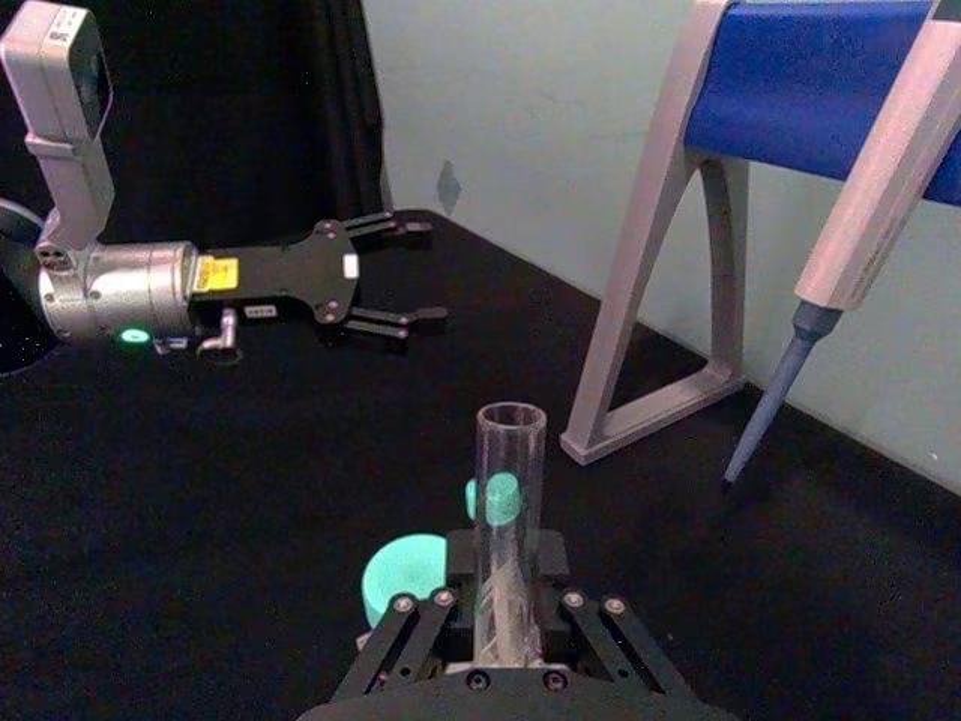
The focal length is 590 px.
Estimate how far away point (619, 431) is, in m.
0.407
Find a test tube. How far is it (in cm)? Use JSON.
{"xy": [499, 574], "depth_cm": 13.9}
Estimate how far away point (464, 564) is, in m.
0.143
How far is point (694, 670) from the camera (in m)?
0.278
